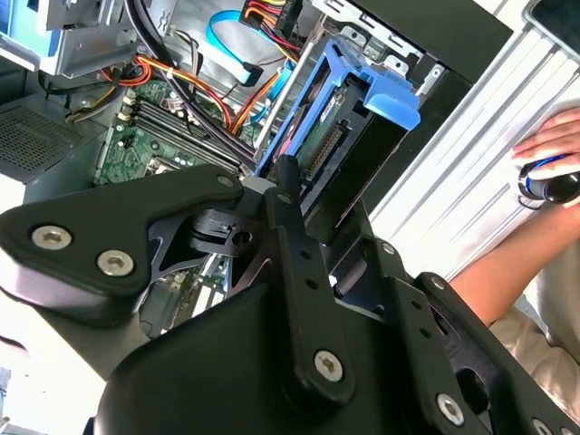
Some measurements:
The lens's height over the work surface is 41.8 cm.
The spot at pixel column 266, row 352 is 37.2 cm above the work surface.
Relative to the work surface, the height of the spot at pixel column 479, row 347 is 35.2 cm.
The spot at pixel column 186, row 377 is 38.2 cm above the work surface.
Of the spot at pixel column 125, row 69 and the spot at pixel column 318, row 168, the spot at pixel column 318, row 168 is higher.
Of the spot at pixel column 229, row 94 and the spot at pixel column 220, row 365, the spot at pixel column 229, row 94 is lower.
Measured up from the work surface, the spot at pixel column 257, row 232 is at 32.6 cm.
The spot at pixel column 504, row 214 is 0.0 cm above the work surface.
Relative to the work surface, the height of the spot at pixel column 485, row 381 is 36.0 cm.
